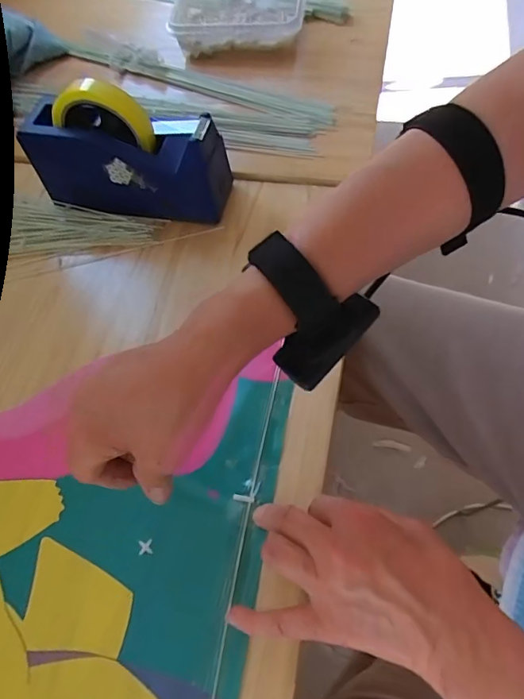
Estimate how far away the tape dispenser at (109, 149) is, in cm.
48.4
